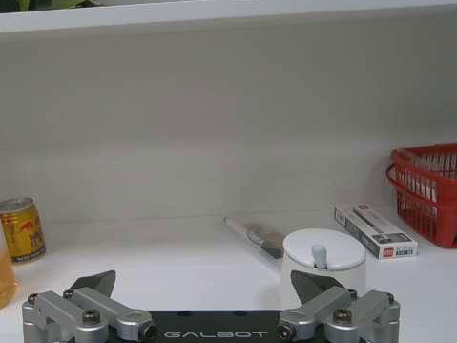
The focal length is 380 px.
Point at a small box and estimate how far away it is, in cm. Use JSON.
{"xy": [387, 243], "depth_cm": 54.1}
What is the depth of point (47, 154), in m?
0.683
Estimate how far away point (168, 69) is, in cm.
62.8
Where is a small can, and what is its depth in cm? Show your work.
Pixel: (21, 222)
Opposite edges: (14, 197), (31, 260)
Size in pixels = sqrt((31 - 14)^2 + (260 - 197)^2) = 65 px
True size: about 10.3 cm
Depth = focal length * true size / size in pixels = 380 * 10.3 / 65 = 60.2 cm
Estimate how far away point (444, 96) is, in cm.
64.2
